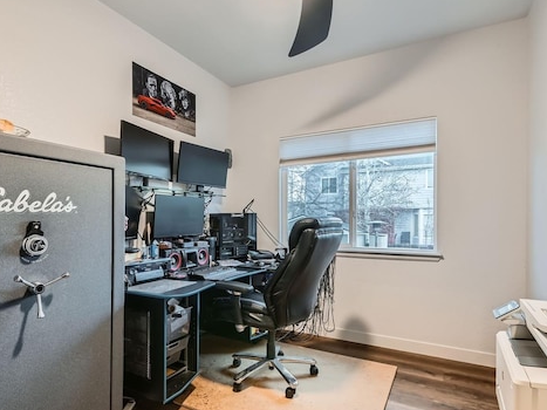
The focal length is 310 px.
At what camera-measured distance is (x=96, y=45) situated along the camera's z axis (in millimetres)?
2184

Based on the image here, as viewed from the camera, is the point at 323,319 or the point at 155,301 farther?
the point at 323,319

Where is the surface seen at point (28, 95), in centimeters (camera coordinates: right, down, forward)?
(-145, -64, 179)

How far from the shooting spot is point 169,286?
1864 mm

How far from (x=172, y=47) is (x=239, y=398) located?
288 centimetres

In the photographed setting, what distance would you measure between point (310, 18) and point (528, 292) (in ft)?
7.86

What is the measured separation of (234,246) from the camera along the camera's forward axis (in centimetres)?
303

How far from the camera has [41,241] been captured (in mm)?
1247

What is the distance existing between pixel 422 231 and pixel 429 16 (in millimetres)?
1679

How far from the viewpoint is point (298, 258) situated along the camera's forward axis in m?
1.86

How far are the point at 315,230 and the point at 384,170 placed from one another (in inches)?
56.6

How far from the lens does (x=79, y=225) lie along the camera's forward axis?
141 cm

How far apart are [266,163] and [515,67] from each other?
2.20 metres

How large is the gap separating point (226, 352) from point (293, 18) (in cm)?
274

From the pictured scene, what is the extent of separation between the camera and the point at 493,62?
2544 mm

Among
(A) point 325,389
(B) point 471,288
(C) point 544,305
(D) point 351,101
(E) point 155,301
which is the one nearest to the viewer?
(C) point 544,305

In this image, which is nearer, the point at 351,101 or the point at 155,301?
the point at 155,301

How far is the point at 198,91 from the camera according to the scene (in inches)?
124

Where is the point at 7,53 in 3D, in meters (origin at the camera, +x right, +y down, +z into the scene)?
(-1.49, -0.85, 1.70)

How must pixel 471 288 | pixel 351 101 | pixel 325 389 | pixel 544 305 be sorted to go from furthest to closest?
pixel 351 101 → pixel 471 288 → pixel 325 389 → pixel 544 305

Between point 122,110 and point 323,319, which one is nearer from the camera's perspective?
point 122,110

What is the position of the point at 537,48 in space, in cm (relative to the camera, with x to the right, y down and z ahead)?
(178, -105, 225)

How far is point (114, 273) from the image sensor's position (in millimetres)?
1565
